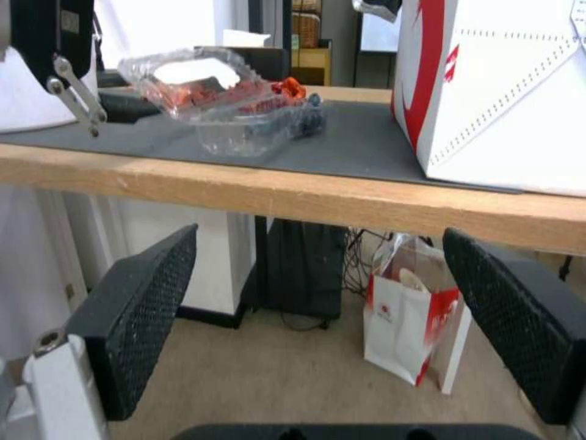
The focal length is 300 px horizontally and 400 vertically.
what depth is the container at pixel [507, 91] at
(in m) Answer in a sentence. -> The camera sees the container at pixel [507, 91] at a depth of 0.247 m.
Say the depth of point [106, 306]. (in m) Answer in a sentence. -> Along the camera's viewing axis, point [106, 306] is 0.077 m out.
Quick check: how far is point [387, 366] from the mat at pixel [360, 143]? (in m) Answer in a sentence. -> Taking depth into account, point [387, 366] and the mat at pixel [360, 143] are 0.917 m apart.
Depth-wise, the small paper bag at pixel [407, 318] or point [201, 346]: which comes first? Answer in a sentence. -> In the depth comparison of the small paper bag at pixel [407, 318] and point [201, 346], the closer one is the small paper bag at pixel [407, 318].
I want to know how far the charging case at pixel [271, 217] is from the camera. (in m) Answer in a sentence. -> I can't find the charging case in this picture.
